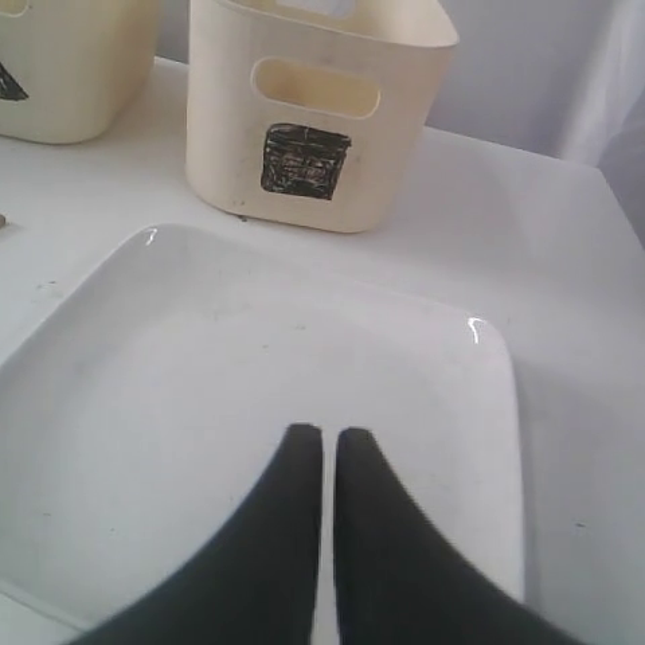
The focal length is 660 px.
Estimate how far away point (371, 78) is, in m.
0.399
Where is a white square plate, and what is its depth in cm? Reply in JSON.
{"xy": [214, 390], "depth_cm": 34.2}
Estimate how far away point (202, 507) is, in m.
0.290
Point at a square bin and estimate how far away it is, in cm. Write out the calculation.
Pixel: (308, 121)
Edges: (187, 116), (426, 116)
Apparent span = 426 - 187 = 239 px
Real span ≈ 16.1 cm
Distance = focal length * real span / apparent span = 660 * 16.1 / 239 = 44.5 cm
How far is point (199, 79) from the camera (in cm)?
42.4
